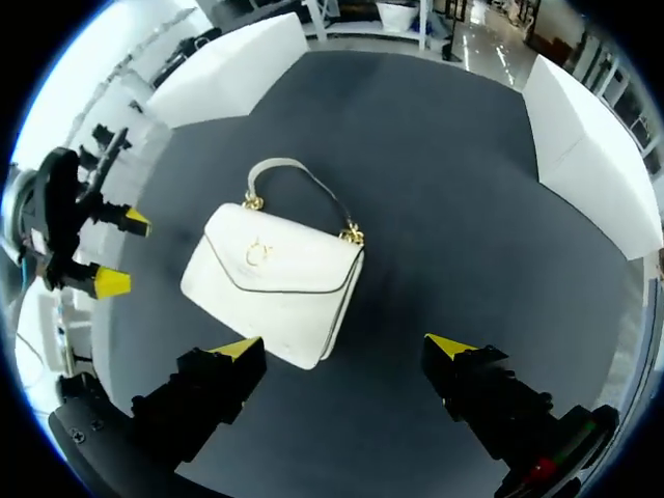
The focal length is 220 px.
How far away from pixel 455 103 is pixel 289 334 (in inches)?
17.73

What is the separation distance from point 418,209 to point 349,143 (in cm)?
14.4

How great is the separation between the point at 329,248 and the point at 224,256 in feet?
0.396

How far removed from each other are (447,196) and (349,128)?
0.606ft

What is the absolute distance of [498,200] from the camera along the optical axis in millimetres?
242

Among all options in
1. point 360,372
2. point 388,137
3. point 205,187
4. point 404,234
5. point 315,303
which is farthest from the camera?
point 205,187

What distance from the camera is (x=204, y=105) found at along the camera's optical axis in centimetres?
33.2

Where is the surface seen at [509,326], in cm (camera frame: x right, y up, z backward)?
(20.7, -8.6, -20.6)

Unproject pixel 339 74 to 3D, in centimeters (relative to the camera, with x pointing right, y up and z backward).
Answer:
(-0.8, 39.3, -35.0)

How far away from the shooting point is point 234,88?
0.975 ft

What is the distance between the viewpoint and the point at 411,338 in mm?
227

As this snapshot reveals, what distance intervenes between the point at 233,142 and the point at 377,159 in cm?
27.9

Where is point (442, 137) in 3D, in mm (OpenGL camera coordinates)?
(152, 184, -277)

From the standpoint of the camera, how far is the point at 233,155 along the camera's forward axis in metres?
0.336

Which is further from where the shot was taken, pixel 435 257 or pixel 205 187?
pixel 205 187

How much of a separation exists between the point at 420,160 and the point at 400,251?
0.137 metres

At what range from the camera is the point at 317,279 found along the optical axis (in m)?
0.201

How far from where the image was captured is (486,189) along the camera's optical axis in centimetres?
24.9

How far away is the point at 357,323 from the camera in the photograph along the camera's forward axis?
24.1 cm

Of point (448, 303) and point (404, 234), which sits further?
point (404, 234)

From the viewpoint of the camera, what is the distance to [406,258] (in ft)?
0.813

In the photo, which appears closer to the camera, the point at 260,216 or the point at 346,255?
the point at 346,255

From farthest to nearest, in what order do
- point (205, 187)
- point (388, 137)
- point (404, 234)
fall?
point (205, 187), point (388, 137), point (404, 234)
